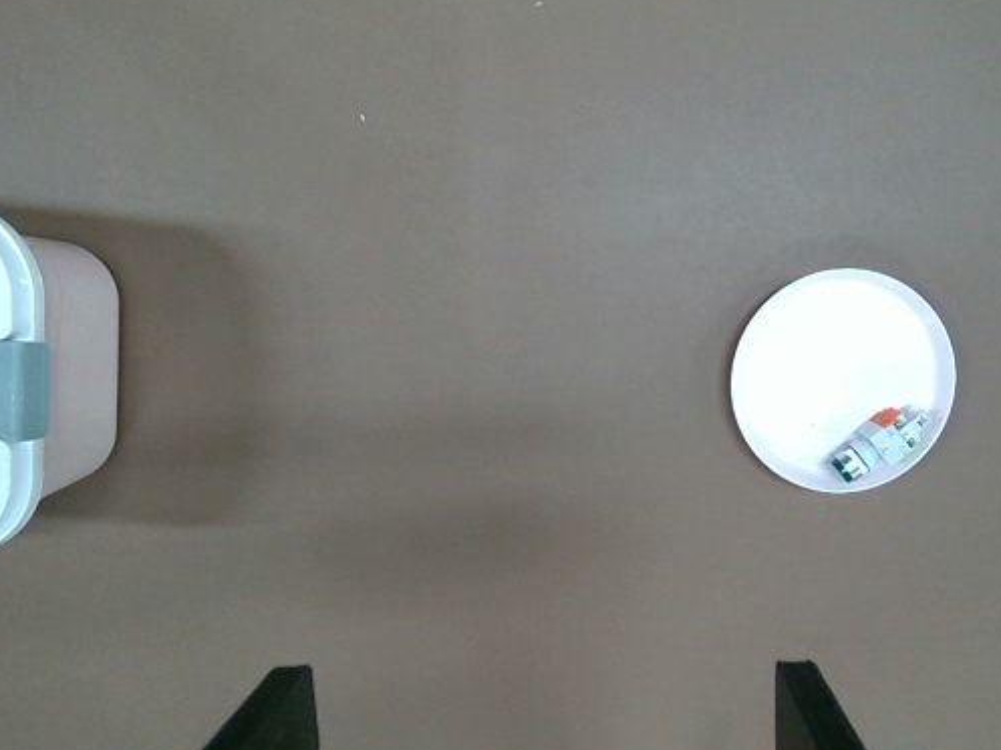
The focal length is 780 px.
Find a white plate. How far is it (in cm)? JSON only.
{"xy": [844, 345], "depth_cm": 64.4}
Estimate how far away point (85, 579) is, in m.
0.680
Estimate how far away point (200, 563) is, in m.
0.678
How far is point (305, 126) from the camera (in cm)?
63.0
